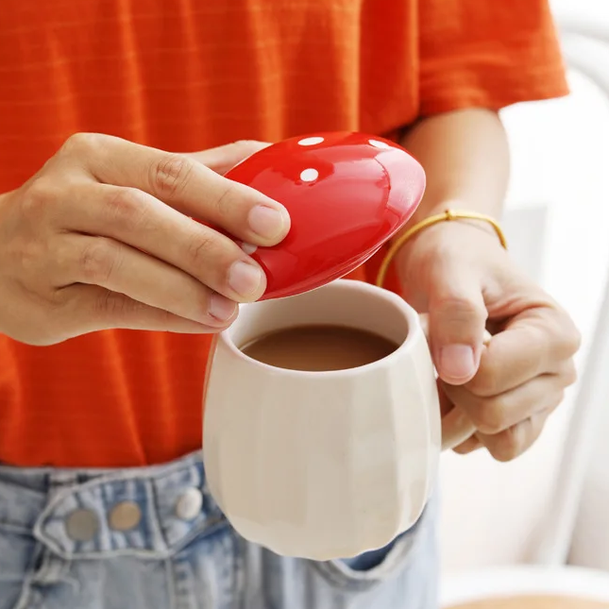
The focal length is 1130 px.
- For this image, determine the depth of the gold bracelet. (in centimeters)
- 53.0 cm
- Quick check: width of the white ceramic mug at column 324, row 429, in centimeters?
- 8.5 cm
